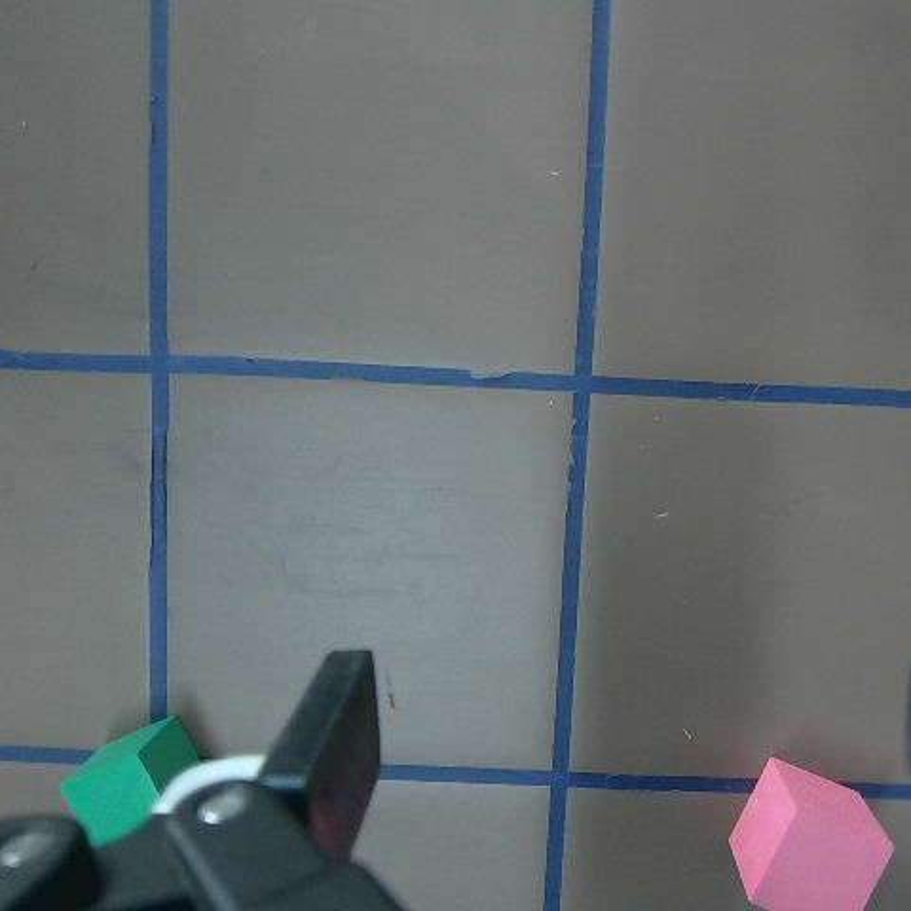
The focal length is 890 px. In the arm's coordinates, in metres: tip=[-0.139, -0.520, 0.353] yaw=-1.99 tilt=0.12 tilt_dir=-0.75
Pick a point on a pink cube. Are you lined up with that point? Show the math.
Pink cube: pixel (813, 849)
Where the gripper would land: (589, 460)
Error right in the picture: about 0.116 m
Error up in the picture: about -0.203 m
Picture right, in the arm's axes = (cos(yaw), sin(yaw)) = (cos(-1.99), sin(-1.99)) = (-0.407, -0.913)
Picture up, in the arm's axes = (-sin(yaw), cos(yaw)) = (0.913, -0.407)
Move = error right * picture right + error up * picture up = 0.116 * (-0.407, -0.913) + (-0.203) * (0.913, -0.407) = (-0.233, -0.023) m
Target = tip + move = (-0.139, -0.520) + (-0.233, -0.023) = (-0.372, -0.543) m
Length of the move = sqrt((-0.233)^2 + (-0.023)^2) = 0.234 m
Lined up (within 0.02 m)? 0.234 >= 0.02, so no
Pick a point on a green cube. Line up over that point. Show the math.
Green cube: pixel (112, 792)
Where the gripper would land: (589, 460)
Error right in the picture: about -0.257 m
Error up in the picture: about -0.169 m
Picture right, in the arm's axes = (cos(yaw), sin(yaw)) = (cos(-1.99), sin(-1.99)) = (-0.407, -0.913)
Picture up, in the arm's axes = (-sin(yaw), cos(yaw)) = (0.913, -0.407)
Move = error right * picture right + error up * picture up = -0.257 * (-0.407, -0.913) + (-0.169) * (0.913, -0.407) = (-0.050, 0.303) m
Target = tip + move = (-0.139, -0.520) + (-0.050, 0.303) = (-0.189, -0.217) m
Length of the move = sqrt((-0.050)^2 + 0.303^2) = 0.307 m
Lined up before moving (within 0.02 m)? 0.307 >= 0.02, so no
